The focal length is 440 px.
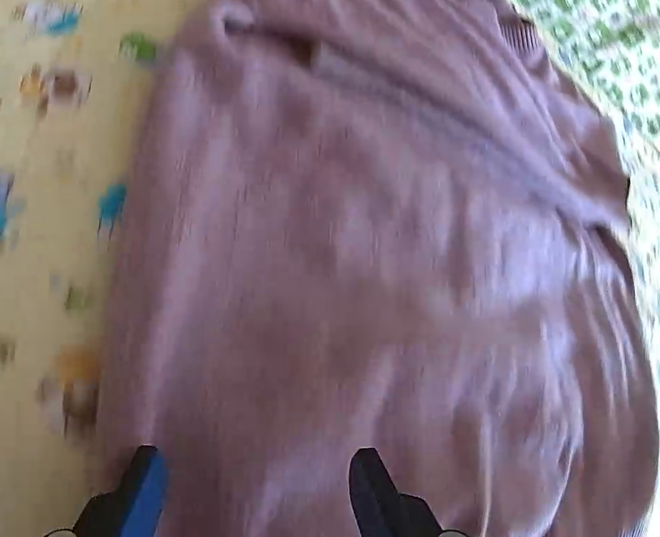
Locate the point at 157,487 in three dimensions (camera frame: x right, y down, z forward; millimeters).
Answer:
(-42, 53, 93)

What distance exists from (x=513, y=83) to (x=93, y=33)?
31.3cm

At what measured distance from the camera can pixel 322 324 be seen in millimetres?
164

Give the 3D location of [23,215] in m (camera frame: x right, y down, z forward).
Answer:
(-0.106, -0.023, 0.128)

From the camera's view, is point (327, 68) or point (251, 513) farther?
point (327, 68)

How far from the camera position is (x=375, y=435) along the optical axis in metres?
0.160

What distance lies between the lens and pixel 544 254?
321 mm

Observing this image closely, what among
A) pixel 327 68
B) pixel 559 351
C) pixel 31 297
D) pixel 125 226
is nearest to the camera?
pixel 31 297

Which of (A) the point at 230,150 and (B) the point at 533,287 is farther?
(B) the point at 533,287

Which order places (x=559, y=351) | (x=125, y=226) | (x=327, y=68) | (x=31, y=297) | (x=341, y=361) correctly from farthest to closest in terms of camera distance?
1. (x=559, y=351)
2. (x=327, y=68)
3. (x=341, y=361)
4. (x=125, y=226)
5. (x=31, y=297)

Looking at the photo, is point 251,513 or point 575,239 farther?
point 575,239

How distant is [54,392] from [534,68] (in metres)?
0.488

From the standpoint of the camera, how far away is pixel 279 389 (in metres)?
0.143

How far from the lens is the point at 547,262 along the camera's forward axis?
319mm

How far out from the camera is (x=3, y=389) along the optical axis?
104mm

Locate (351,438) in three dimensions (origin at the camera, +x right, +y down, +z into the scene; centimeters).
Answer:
(0.9, 6.1, 15.3)

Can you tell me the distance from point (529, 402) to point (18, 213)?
10.30 inches

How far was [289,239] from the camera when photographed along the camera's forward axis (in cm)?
17.3

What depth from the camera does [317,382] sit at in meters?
0.152

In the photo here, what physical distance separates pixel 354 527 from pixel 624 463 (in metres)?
0.285

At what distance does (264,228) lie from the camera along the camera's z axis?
16.8cm

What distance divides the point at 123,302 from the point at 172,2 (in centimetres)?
18.3

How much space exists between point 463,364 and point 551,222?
0.215 m
